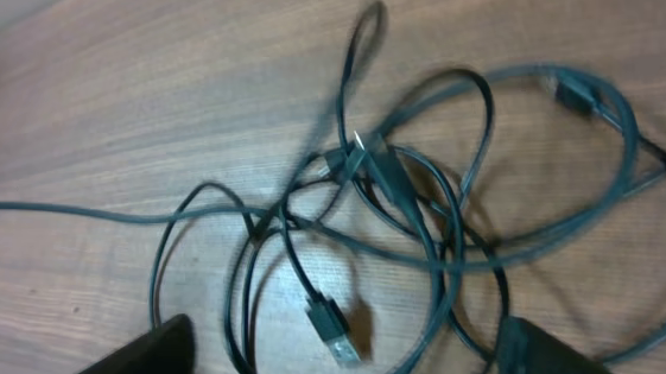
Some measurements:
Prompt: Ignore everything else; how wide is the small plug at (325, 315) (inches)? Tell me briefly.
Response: Looks like 0.5 inches.

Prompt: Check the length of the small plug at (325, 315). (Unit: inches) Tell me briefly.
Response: Best guess, 1.3 inches.

